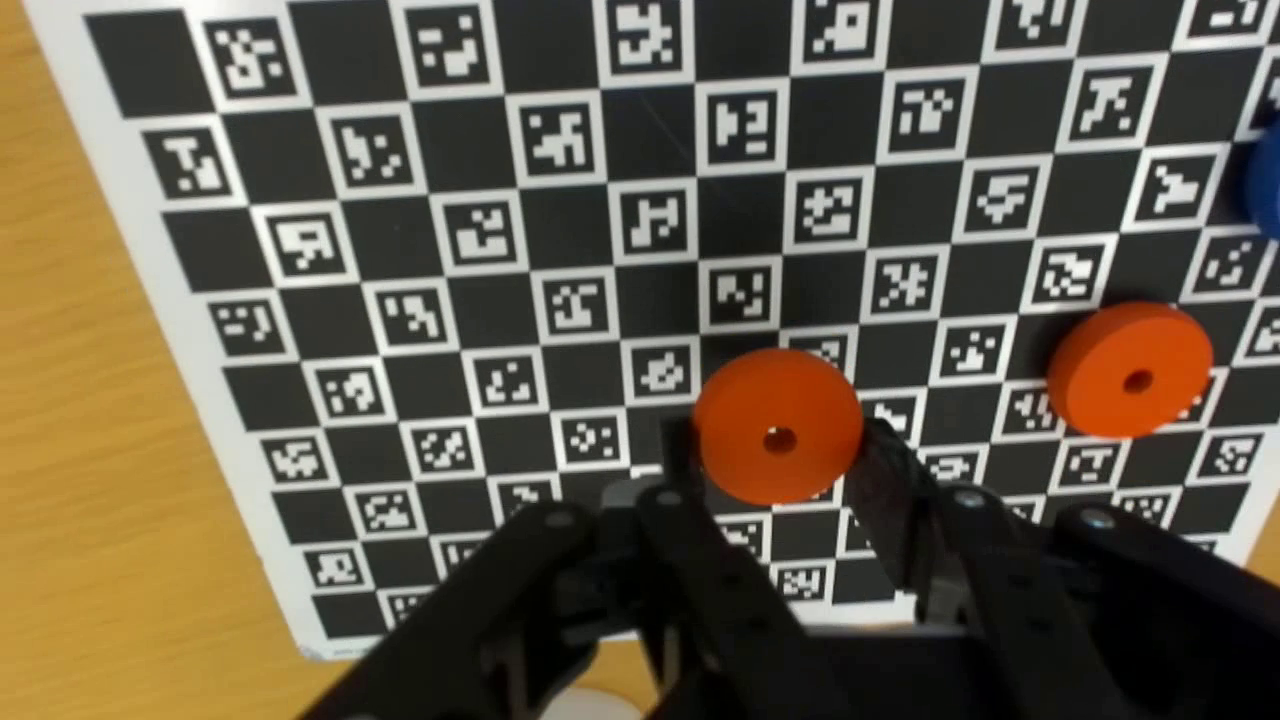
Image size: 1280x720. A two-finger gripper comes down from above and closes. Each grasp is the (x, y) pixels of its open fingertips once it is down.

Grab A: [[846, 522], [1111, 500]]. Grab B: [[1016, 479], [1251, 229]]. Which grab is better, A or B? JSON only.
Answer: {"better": "B", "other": "misses"}

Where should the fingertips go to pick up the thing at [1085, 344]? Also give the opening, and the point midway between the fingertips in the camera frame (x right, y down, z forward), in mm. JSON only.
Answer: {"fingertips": [[1025, 442], [1219, 277]], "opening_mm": 59, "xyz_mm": [122, 0, 189]}

